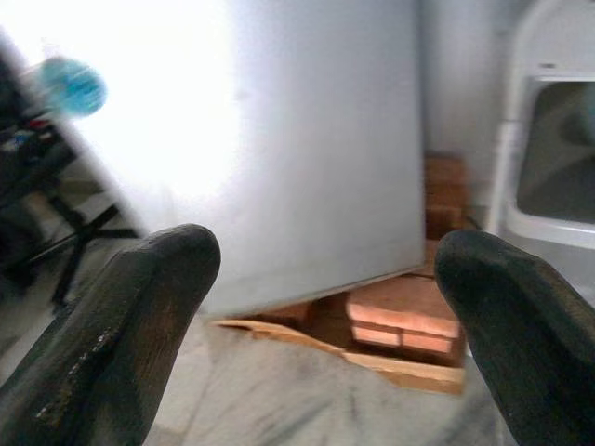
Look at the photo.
How much distance separates the camera from the spot at pixel 548,97?
Answer: 48.3 centimetres
How much distance separates the camera from the spot at pixel 447,171?
Answer: 89.7 centimetres
How much distance separates the camera from the spot at pixel 542,315?
Answer: 6.5 centimetres
How much distance separates the camera from the spot at pixel 135,410?
Answer: 6.6 centimetres
How much distance separates the camera from the spot at pixel 531,366?
Answer: 6.7 centimetres
How much distance separates the camera from the spot at pixel 526,377?
Answer: 6.8 centimetres
How far does the spot at pixel 457,59 lie from the point of view of this shot?
Answer: 85.1 centimetres
